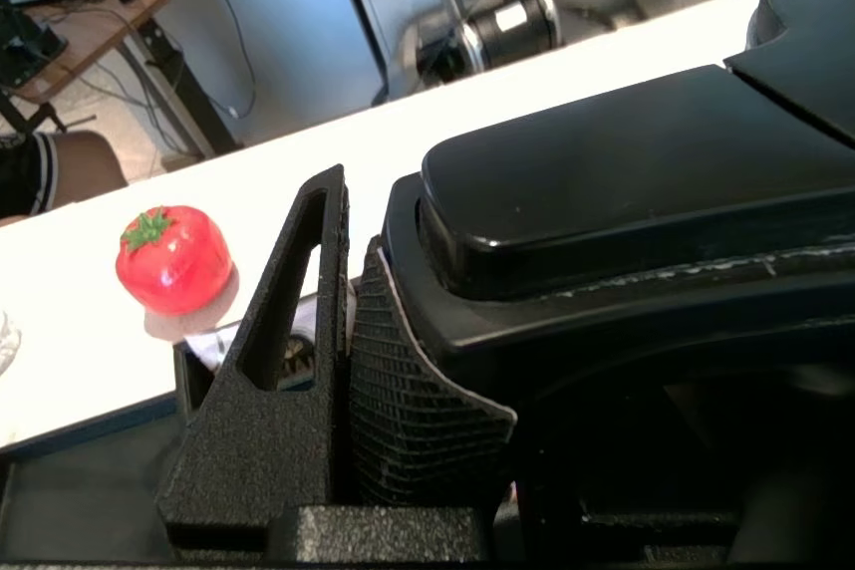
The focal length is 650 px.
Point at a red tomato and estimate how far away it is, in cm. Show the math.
Location: (171, 259)
Edge pixels: (134, 219), (215, 300)
Size in pixels = √((215 − 134)² + (300 − 219)²) = 115 px
Real size ≈ 8.1 cm
Distance = focal length × real size / size in pixels = 650 × 8.1 / 115 = 45.8 cm
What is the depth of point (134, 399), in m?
0.43
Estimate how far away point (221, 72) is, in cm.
170.8
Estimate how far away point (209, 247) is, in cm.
44.4
